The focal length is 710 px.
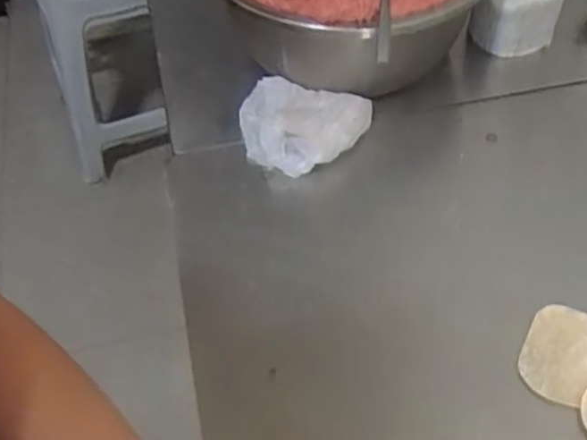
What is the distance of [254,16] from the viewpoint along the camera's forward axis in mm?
632

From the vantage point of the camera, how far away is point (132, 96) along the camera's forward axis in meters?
1.914

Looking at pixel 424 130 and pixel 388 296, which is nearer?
pixel 388 296

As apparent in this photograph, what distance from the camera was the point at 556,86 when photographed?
0.734m

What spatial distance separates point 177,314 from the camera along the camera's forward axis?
5.221 feet

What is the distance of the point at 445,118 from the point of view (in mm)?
704

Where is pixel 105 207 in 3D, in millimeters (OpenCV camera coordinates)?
(-452, -30, 1733)

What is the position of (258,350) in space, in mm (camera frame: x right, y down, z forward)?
(-28, 103, 558)

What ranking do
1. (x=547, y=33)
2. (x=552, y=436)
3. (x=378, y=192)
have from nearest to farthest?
(x=552, y=436) < (x=378, y=192) < (x=547, y=33)

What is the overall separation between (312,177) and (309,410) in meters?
0.230

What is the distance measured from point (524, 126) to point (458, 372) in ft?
0.942

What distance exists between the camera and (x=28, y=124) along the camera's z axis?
72.96 inches

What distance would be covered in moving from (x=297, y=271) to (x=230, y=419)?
5.59 inches

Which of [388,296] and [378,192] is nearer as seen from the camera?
[388,296]

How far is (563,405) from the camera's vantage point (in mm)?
518

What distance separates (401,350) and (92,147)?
127.5 centimetres

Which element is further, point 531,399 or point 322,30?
point 322,30

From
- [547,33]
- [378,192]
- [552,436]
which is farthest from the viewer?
[547,33]

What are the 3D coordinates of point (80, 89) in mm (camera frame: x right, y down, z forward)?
(-470, -287, 1602)

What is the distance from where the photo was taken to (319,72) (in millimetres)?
680

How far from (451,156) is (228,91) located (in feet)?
0.785

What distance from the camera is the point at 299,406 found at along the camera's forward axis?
20.89 inches

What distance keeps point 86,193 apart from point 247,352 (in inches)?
51.67
